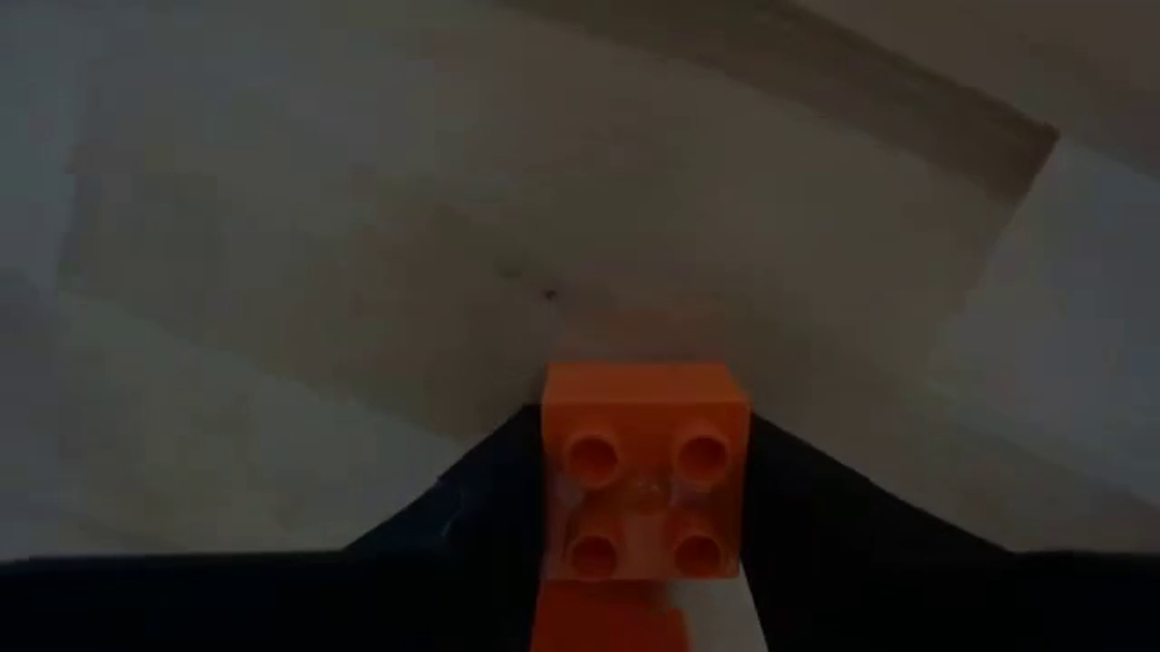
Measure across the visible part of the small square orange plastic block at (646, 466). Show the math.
Real size: about 3.5 cm
Edge pixels: (646, 364), (646, 578)
Size in the image = 578 - 364 = 214 px
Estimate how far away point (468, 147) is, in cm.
10.0
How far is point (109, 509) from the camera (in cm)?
12.1
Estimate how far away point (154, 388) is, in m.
0.113
